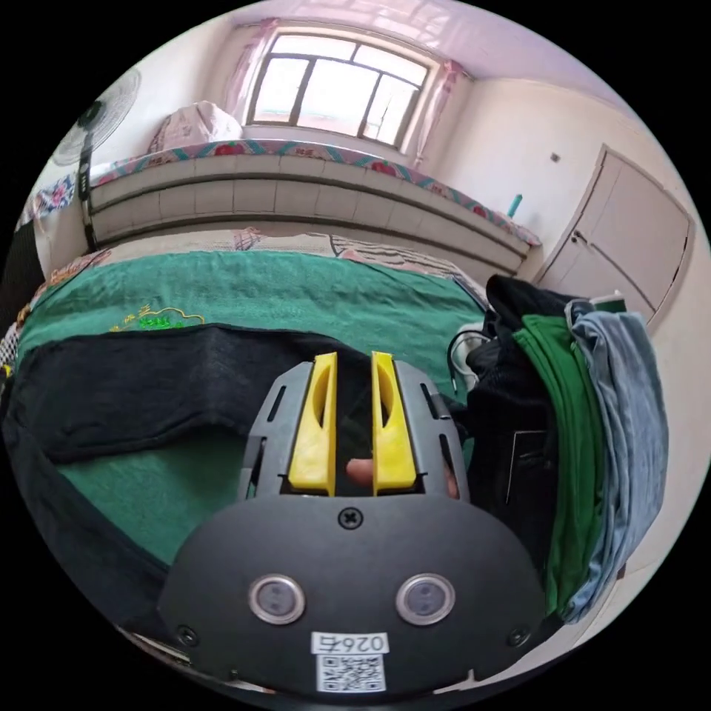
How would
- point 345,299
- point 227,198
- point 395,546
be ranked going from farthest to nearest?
point 227,198
point 345,299
point 395,546

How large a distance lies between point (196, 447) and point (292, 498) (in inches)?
8.20

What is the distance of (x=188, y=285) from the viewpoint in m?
0.316

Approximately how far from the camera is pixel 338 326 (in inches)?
13.64

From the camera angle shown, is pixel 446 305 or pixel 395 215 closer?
pixel 446 305

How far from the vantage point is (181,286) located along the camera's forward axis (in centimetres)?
31.0

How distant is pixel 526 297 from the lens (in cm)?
22.9

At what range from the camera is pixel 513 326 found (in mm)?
219

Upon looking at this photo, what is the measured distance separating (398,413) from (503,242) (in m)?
2.055

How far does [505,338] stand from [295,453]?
0.251 meters

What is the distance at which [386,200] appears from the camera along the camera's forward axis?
964 mm

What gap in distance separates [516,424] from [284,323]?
1.105 feet

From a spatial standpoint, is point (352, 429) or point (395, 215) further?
point (395, 215)

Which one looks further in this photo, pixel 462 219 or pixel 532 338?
pixel 462 219

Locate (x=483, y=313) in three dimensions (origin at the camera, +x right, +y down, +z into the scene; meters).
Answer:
(0.365, -0.134, 0.532)

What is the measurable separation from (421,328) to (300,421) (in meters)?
0.370

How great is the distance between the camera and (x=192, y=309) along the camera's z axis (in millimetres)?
290

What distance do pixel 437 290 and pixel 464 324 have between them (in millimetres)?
129

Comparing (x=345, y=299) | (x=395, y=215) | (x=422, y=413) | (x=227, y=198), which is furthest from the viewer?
(x=395, y=215)

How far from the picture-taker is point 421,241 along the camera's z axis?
123.1cm

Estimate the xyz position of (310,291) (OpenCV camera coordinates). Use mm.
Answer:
(-90, -132, 385)

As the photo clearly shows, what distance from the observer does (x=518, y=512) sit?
0.426ft

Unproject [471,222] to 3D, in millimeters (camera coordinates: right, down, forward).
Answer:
(815, -979, 1170)
